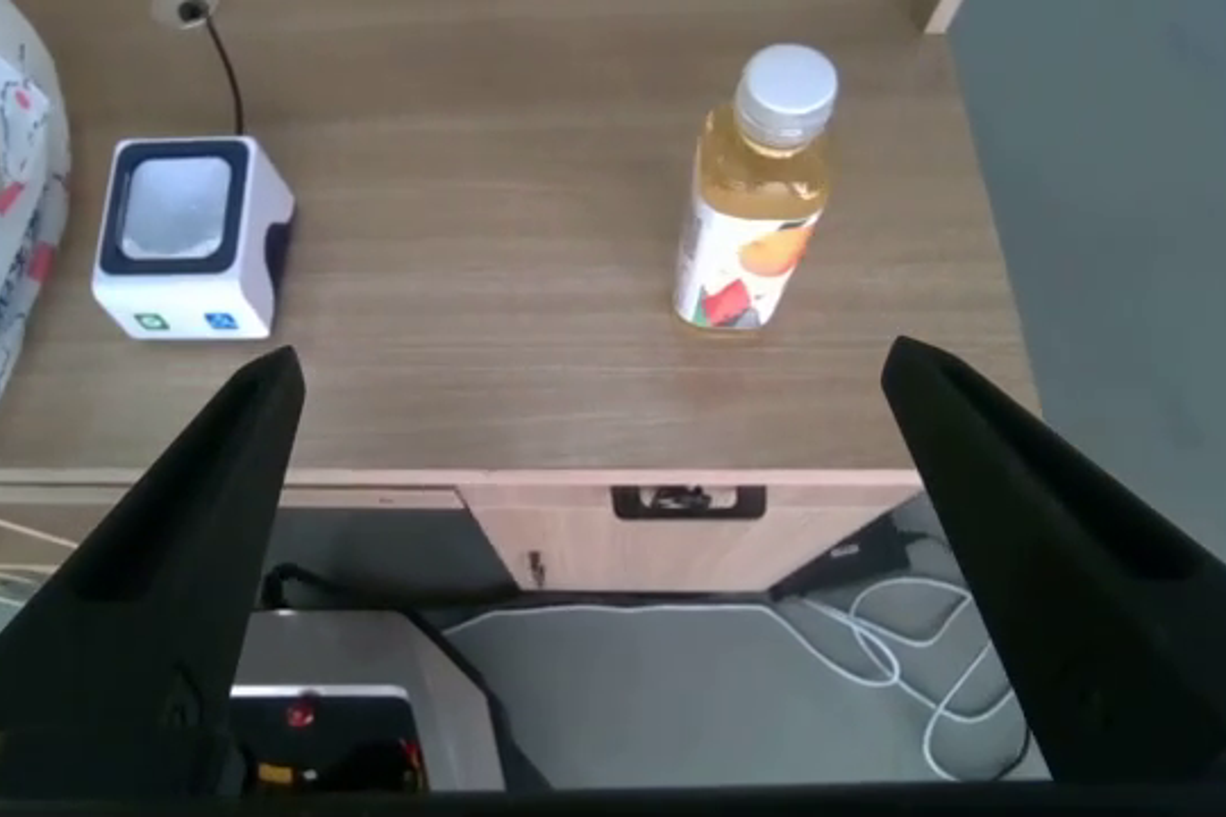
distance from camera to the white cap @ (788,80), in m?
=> The depth is 0.301 m.
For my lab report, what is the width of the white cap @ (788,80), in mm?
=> 38 mm
